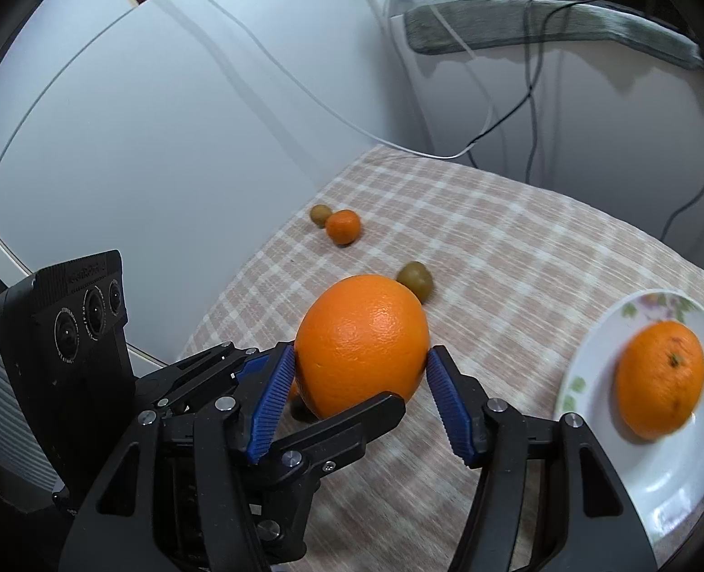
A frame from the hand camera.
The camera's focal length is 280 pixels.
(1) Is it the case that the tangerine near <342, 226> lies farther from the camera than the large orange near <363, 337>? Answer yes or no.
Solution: Yes
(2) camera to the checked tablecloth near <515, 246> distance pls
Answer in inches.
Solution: It's roughly 8.4 in from the lens.
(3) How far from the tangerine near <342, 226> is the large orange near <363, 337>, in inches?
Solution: About 7.8 in apart.
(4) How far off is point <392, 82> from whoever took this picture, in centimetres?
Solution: Estimated at 37.8 cm.
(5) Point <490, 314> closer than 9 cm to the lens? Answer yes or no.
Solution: No
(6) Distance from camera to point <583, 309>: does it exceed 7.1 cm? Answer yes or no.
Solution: Yes
